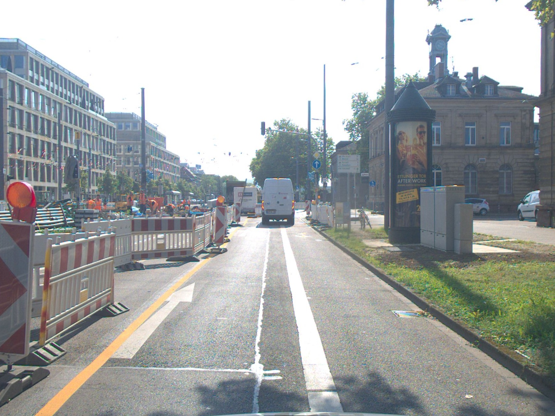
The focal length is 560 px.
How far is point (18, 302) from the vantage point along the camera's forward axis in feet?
15.0

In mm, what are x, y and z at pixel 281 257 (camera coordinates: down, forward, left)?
(1250, 14915, -117)

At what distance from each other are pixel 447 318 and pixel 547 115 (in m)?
20.5

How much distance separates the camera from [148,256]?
13024mm

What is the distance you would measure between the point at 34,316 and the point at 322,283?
6.52 m

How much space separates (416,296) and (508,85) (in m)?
52.3

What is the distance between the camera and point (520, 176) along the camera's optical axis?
52520 millimetres

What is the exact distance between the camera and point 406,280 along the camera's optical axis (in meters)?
10.0

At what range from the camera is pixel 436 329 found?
6.92m

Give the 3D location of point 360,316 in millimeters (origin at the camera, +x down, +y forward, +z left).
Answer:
(1385, 7471, -1104)

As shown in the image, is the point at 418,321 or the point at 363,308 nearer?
the point at 418,321

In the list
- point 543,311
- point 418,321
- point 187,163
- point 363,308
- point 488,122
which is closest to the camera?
point 543,311

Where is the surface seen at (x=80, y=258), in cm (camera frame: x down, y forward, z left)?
(53, 617, 215)

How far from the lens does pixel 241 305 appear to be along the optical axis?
8.19 m

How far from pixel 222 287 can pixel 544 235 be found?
521 inches

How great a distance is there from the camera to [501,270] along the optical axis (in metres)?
10.5

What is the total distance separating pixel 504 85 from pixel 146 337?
56.1 meters

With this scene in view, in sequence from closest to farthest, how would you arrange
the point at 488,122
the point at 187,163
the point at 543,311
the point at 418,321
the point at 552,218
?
the point at 543,311
the point at 418,321
the point at 552,218
the point at 488,122
the point at 187,163

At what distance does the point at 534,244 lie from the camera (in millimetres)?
15369

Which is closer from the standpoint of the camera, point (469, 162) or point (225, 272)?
point (225, 272)

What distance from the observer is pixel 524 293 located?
26.1ft

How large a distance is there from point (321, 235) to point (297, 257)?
8993 millimetres

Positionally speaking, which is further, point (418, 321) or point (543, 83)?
point (543, 83)
